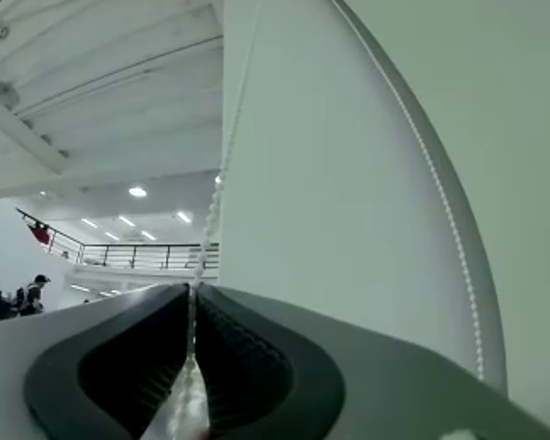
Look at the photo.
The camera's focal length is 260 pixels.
> I need to know: is the spot at pixel 170,36 nearer the camera than the spot at pixel 143,260 is?
[a] No
[b] Yes
[b] Yes
> Find the distance between the spot at pixel 377,298 and the camera.
[a] 0.7 feet
[b] 1.4 feet
[a] 0.7 feet
> How far does the spot at pixel 44,111 lie from the point of view of this shot?
[a] 4.1 feet
[b] 10.2 feet
[c] 6.5 feet
[a] 4.1 feet
> Depth reading at the spot at pixel 11,279?
[a] 10.7 feet
[b] 6.2 feet
[a] 10.7 feet
> Estimate depth: the spot at pixel 190,78.
[a] 1.9 feet
[b] 2.8 feet
[c] 4.1 feet
[d] 6.1 feet
[c] 4.1 feet
> Range to the spot at pixel 22,179?
[a] 1.4 feet
[b] 5.6 feet
[c] 0.7 feet
[d] 2.8 feet
[b] 5.6 feet
> Judging from the image, how far is the spot at pixel 377,298 from the spot at pixel 22,179?
[a] 9.8 feet
[b] 16.7 feet
[c] 49.0 feet
[d] 28.6 feet
[a] 9.8 feet
